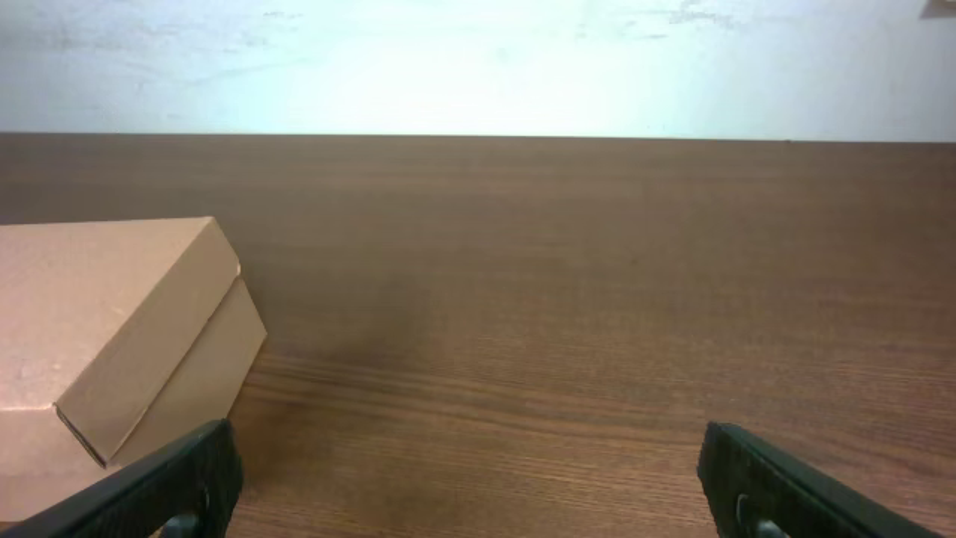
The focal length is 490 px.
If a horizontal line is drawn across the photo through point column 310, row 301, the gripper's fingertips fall below it.
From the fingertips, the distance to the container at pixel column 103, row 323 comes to 20.8 centimetres.
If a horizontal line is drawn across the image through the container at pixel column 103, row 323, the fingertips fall below it.
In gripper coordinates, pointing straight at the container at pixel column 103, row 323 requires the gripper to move down.
